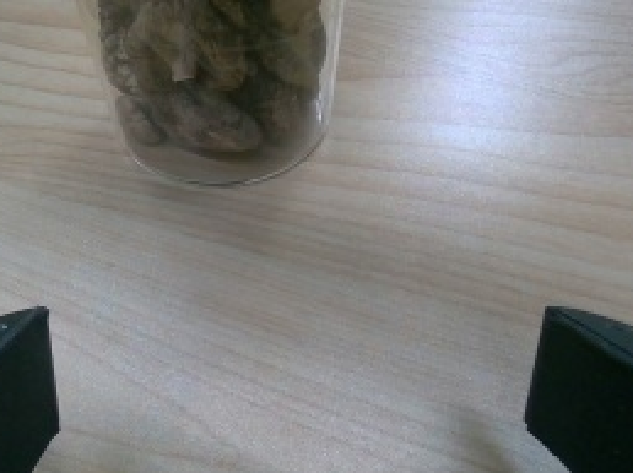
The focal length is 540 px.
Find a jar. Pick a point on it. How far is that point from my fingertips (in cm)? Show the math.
Where the fingertips would meet: at (289, 324), depth ≈ 11.2 cm
Jar: at (217, 67), depth ≈ 11.8 cm
Ahead = object depth - fingertip depth = 11.8 - 11.2 = 0.6 cm
Right of the fingertips ≈ -1.5 cm
Down from the fingertips ≈ -5.7 cm
Total distance = √(ahead² + right² + down²) = √(0.6² + (-1.5)² + (-5.7)²) = 5.9 cm
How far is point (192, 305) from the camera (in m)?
0.127
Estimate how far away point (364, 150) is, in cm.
15.2
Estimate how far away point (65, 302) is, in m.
0.129
